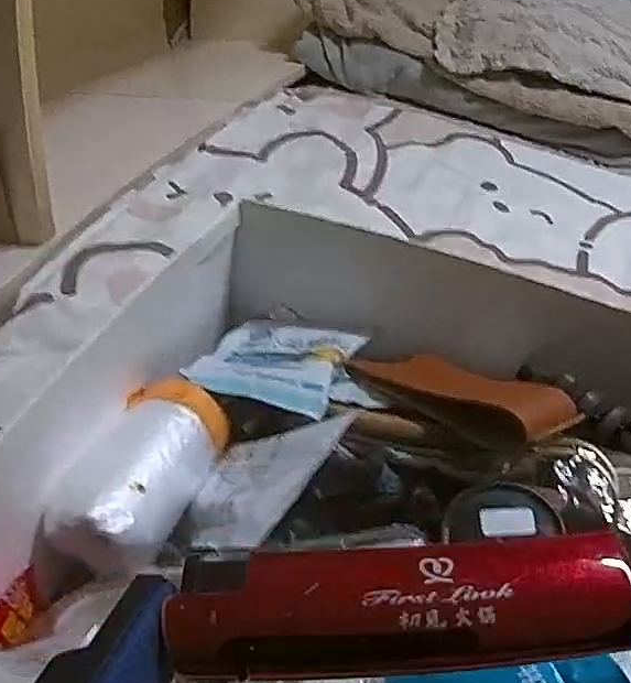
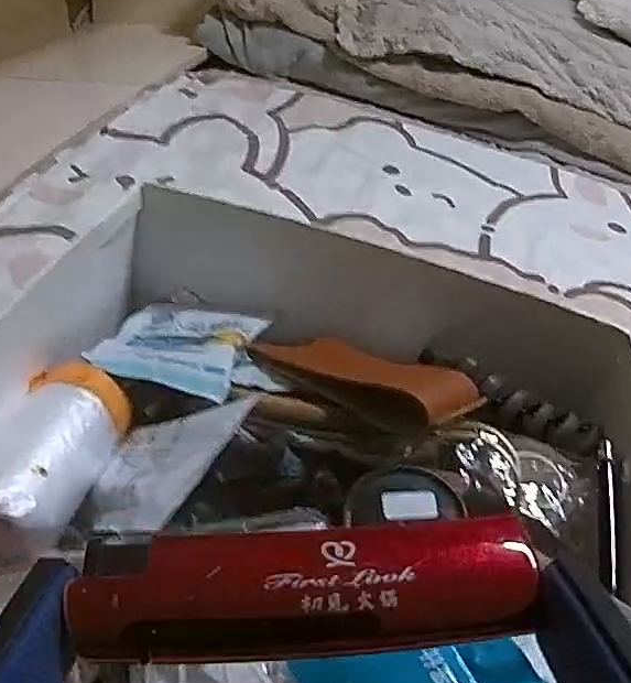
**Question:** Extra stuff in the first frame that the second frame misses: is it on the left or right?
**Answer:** Left.

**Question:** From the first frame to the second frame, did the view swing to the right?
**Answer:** Yes.

